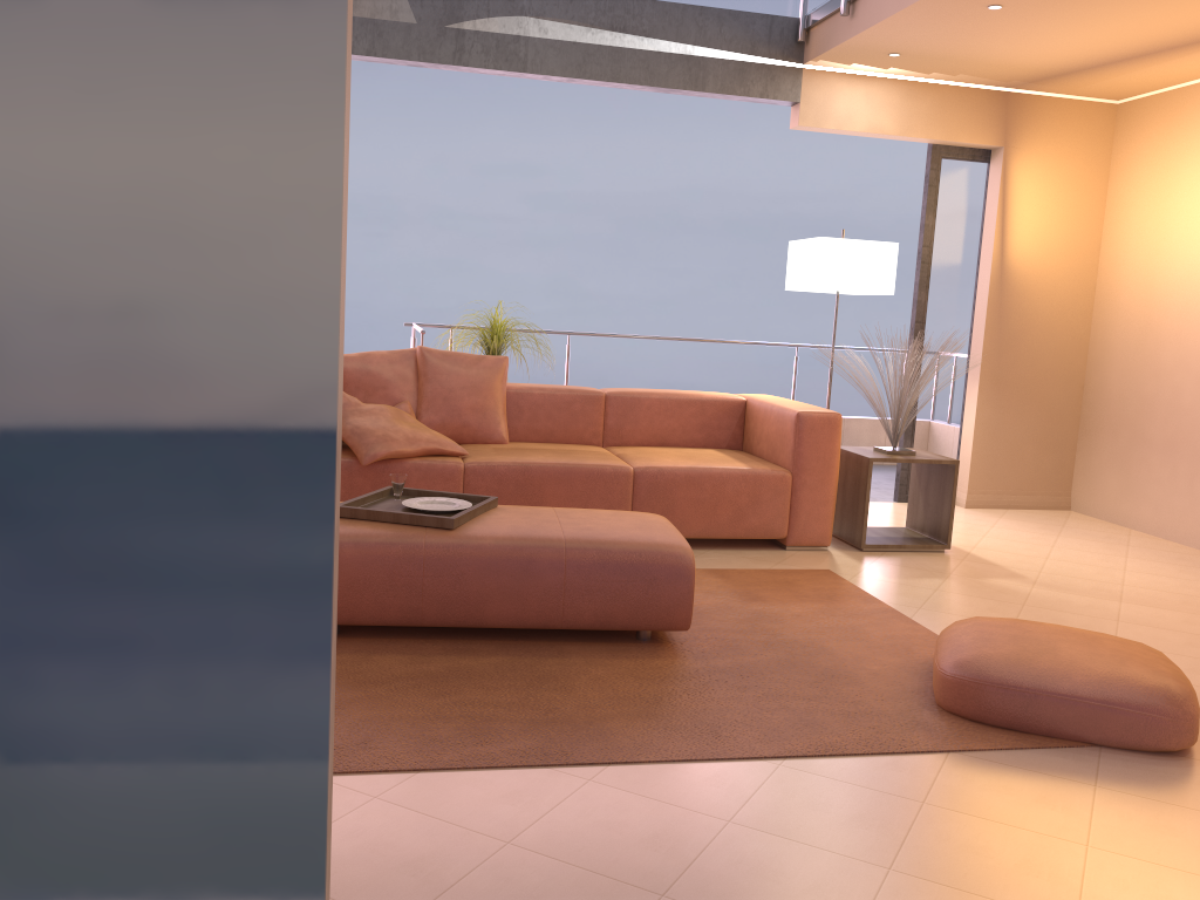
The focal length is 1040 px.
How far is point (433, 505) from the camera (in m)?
3.564
